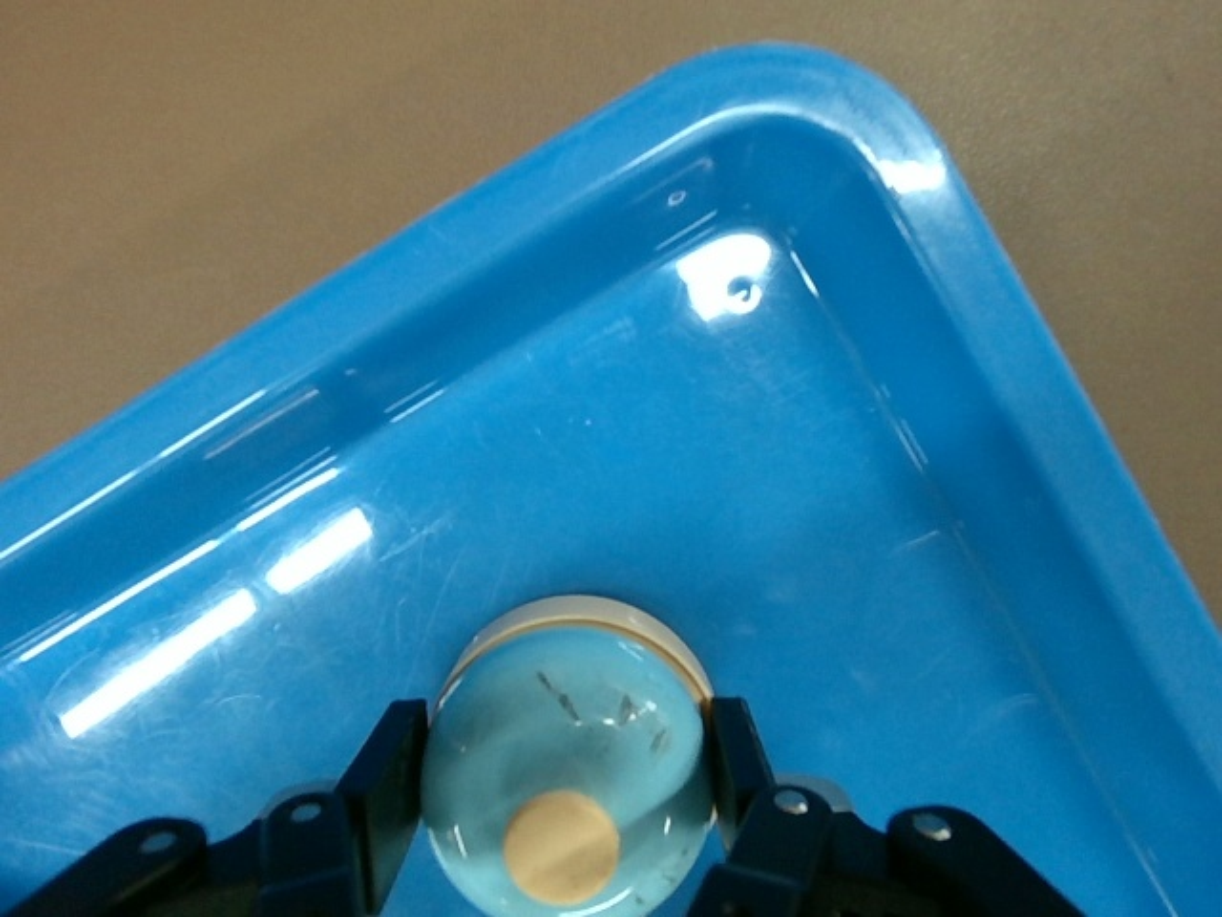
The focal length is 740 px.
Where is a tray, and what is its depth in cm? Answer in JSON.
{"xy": [718, 371], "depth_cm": 16.4}
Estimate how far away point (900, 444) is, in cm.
16.3
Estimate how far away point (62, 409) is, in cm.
17.2
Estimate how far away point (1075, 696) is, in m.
0.16
